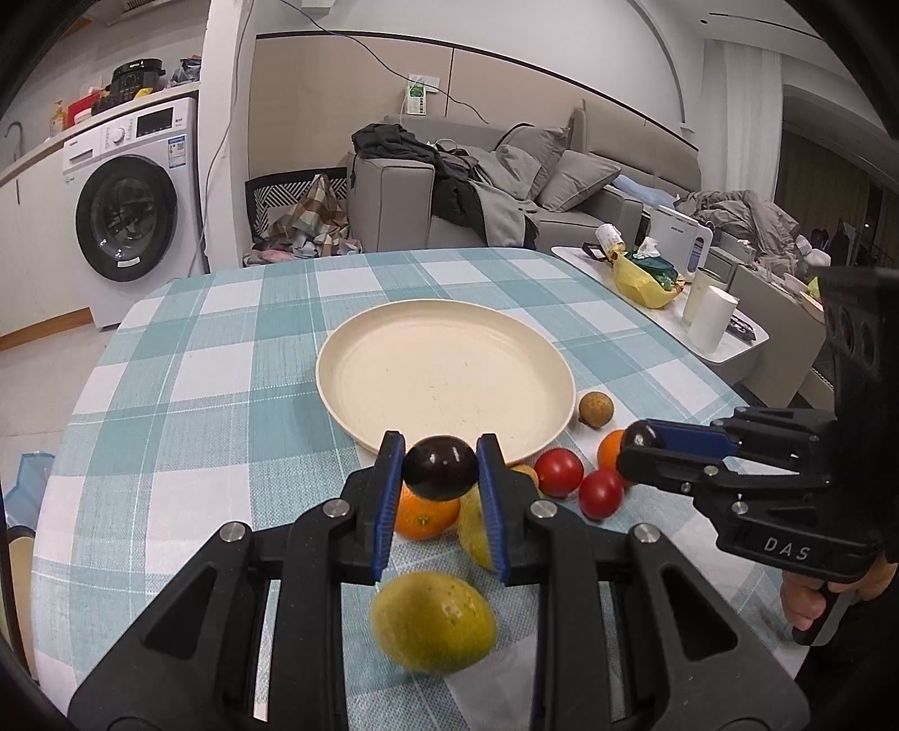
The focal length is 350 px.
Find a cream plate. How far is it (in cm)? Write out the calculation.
Location: (420, 369)
Edge pixels: (316, 367), (574, 390)
Span in pixels = sqrt((574 - 316)^2 + (390 - 367)^2) = 259 px
Physical span ≈ 21.8 cm
Distance = focal length * physical span / span in pixels = 350 * 21.8 / 259 = 29.5 cm
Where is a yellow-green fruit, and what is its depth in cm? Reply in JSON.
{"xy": [432, 623], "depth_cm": 10.9}
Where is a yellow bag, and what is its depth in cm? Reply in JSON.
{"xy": [632, 280], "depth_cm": 75.2}
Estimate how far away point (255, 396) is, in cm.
26.7
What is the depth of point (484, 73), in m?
1.46
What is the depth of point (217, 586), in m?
0.05
